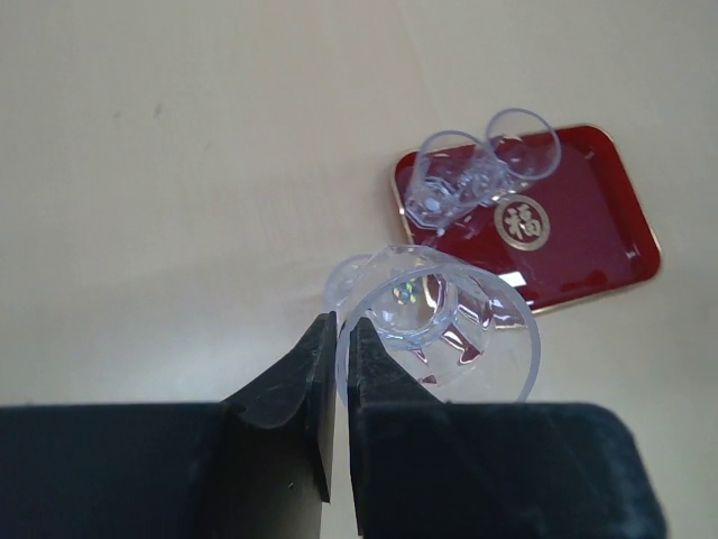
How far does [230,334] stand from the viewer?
0.336 m

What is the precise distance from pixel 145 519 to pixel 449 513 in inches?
0.80

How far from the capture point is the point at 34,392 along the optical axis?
0.303 metres

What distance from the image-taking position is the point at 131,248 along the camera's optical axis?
13.35 inches

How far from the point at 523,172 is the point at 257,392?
0.387 metres

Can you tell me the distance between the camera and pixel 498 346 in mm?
226

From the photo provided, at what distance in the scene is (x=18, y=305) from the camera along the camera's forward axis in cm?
31.5

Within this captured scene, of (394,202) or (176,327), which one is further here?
(394,202)

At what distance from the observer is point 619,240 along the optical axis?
16.59 inches

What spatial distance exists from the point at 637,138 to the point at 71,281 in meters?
0.552

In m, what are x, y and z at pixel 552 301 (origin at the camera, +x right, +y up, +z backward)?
(0.170, -0.023, -0.391)

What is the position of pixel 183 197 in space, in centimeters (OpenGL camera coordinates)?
(-14.6, 6.4, -35.7)

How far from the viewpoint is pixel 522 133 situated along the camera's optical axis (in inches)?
17.22

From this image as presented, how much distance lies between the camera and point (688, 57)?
0.511m

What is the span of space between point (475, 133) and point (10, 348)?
16.68 inches

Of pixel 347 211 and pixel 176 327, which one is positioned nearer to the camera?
pixel 176 327

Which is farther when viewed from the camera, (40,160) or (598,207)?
(598,207)

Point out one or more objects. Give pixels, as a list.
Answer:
- small clear glass tumbler (441, 326)
